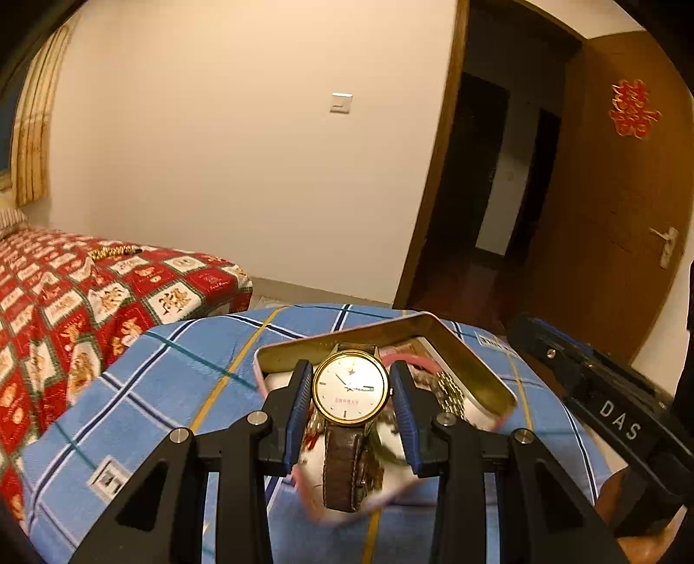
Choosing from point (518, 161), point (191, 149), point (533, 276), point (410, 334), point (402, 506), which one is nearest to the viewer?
point (402, 506)

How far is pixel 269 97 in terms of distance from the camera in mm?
955

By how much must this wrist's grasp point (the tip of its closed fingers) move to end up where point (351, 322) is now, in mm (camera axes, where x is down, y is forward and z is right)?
(-5, 209, 2)

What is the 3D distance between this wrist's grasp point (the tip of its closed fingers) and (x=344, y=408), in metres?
0.026

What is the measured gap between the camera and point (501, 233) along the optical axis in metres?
2.754

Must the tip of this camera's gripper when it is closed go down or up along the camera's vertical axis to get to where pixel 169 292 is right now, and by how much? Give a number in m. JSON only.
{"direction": "up", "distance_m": 0.045}

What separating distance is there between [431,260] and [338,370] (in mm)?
2608

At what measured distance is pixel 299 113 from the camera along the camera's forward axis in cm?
100.0

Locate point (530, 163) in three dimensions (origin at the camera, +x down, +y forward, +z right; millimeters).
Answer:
(-1558, 2251, 2076)

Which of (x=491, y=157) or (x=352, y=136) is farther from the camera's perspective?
(x=491, y=157)

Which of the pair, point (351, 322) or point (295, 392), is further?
point (351, 322)

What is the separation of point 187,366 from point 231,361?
0.155 ft

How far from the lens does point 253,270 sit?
4.665 ft

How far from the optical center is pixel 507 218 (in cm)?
264.5

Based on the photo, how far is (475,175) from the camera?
243.4cm

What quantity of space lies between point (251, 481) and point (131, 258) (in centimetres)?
59.0

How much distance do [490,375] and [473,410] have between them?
4.3 cm

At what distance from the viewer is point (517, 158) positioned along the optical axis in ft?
7.420

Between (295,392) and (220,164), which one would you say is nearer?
(295,392)

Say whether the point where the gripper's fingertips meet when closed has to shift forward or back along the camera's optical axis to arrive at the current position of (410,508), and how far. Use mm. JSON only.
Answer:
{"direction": "forward", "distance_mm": 25}

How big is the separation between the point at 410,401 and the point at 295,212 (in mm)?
1276

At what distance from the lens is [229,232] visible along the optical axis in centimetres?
131.3

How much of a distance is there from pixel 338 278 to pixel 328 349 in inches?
45.76

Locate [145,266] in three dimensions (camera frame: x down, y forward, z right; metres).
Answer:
(-0.061, 0.391, -0.385)

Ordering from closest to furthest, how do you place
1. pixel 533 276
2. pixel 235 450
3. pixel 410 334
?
pixel 235 450, pixel 410 334, pixel 533 276

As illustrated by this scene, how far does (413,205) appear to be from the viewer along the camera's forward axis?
1.189 m

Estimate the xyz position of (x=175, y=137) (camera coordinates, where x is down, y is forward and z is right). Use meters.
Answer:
(-0.887, 1.033, -0.959)
